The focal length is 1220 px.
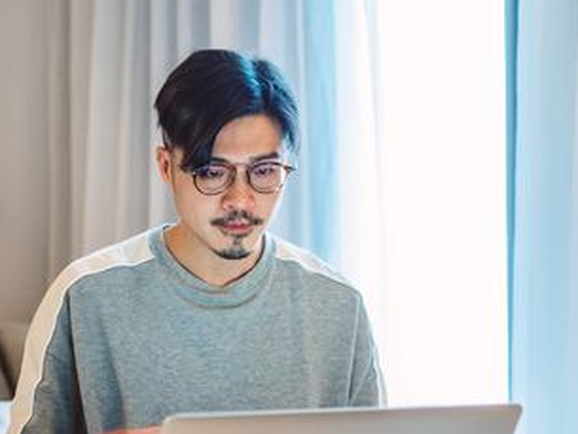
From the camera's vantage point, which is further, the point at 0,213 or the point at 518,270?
the point at 0,213

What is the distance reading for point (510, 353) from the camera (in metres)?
2.27

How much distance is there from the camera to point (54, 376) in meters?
1.56

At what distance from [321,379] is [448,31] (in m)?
1.10

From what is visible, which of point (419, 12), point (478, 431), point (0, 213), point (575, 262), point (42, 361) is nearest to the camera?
point (478, 431)

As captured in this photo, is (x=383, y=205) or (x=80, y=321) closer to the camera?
(x=80, y=321)

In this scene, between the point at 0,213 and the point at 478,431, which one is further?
the point at 0,213

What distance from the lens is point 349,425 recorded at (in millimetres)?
1160

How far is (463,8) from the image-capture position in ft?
8.17

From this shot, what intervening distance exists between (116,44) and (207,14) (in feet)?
0.98

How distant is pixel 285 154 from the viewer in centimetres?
157

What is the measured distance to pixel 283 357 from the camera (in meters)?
1.61

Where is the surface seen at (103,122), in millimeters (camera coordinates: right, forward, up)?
(-467, 3074, 238)

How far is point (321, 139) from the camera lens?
2.65 metres

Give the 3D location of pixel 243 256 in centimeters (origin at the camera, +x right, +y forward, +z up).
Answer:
(-6, 159, -5)

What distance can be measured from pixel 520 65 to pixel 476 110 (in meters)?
0.22

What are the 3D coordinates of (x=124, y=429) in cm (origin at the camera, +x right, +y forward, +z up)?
(-21, 157, -27)

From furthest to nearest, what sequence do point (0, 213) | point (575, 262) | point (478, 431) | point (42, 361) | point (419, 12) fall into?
1. point (0, 213)
2. point (419, 12)
3. point (575, 262)
4. point (42, 361)
5. point (478, 431)

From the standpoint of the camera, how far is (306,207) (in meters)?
2.64

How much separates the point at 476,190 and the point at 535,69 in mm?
323

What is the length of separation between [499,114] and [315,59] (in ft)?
1.46

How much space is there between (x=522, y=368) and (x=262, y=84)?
0.94 meters

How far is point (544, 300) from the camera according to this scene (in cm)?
223
